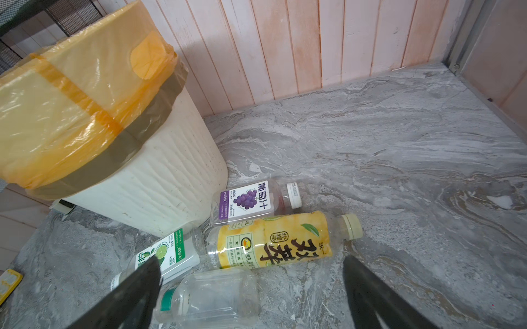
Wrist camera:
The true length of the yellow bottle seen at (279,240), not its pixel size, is 212 millimeters.
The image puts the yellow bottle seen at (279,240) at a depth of 241 millimeters.
